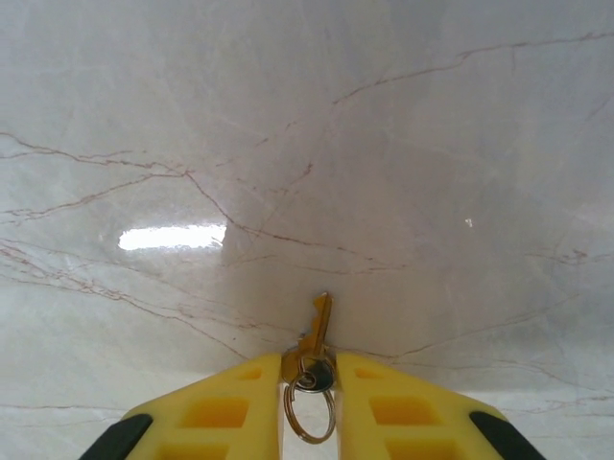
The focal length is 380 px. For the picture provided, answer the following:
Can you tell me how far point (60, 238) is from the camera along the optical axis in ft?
0.270

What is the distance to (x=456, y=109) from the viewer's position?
0.063m

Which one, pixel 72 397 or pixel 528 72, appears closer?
pixel 528 72

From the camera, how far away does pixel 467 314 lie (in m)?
0.081

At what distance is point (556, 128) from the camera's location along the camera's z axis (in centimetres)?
6.3

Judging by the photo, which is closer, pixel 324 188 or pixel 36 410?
pixel 324 188

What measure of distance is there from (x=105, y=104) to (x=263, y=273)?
0.145 feet

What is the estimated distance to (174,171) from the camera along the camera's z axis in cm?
7.3

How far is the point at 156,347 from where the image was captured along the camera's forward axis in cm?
9.4

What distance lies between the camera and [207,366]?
0.314 feet

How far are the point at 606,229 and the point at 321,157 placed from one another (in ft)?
0.179

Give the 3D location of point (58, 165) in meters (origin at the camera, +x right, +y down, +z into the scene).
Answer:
(-0.049, -0.013, 0.074)

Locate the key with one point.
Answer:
[319,315]

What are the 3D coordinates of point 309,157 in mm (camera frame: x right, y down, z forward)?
(1, -13, 69)

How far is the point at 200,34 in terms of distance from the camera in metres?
0.061

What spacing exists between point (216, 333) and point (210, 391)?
0.019 m

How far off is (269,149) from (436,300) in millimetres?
47

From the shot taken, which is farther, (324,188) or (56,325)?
(56,325)
